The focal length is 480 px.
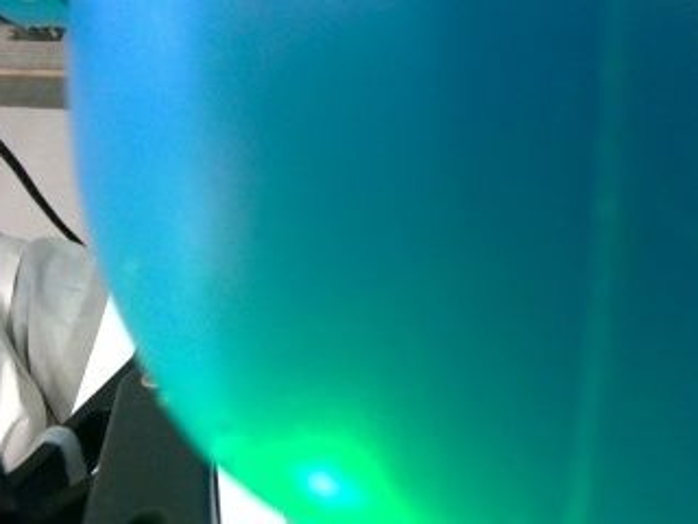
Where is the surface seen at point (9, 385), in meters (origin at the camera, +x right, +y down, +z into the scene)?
(-0.237, 0.086, 0.330)

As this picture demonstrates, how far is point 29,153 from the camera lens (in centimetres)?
123.5

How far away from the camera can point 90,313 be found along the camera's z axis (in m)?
0.370

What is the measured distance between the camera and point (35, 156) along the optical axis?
1226 millimetres

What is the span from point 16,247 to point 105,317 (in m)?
0.209

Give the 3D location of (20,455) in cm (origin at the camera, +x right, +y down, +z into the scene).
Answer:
(-22.5, 13.3, 32.4)

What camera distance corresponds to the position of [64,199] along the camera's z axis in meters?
1.144

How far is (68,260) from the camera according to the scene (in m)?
0.398

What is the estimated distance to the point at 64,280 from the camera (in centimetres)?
38.1

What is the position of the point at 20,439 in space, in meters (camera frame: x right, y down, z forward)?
(-0.225, 0.122, 0.324)

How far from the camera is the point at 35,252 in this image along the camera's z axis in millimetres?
397

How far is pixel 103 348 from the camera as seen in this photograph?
9.73 inches

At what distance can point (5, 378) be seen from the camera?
33.1 cm
